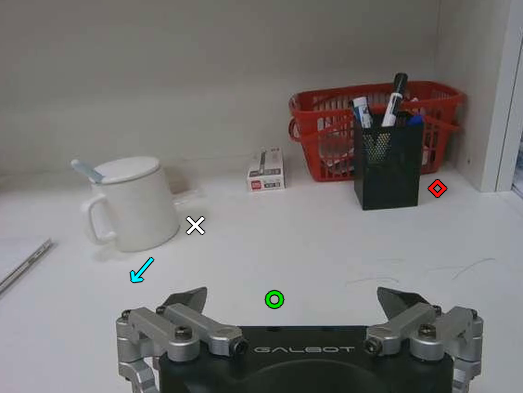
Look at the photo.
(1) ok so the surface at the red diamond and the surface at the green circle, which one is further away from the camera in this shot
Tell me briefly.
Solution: The surface at the red diamond, by depth.
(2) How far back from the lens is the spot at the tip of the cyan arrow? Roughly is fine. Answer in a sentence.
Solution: The camera is 0.40 m from the spot at the tip of the cyan arrow.
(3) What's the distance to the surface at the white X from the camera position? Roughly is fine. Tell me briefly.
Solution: Depth: 0.50 m.
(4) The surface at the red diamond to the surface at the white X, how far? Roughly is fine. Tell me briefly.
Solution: Close to 0.34 m.
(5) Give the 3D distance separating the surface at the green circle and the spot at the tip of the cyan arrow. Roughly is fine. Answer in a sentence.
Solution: It comes to 0.16 m.
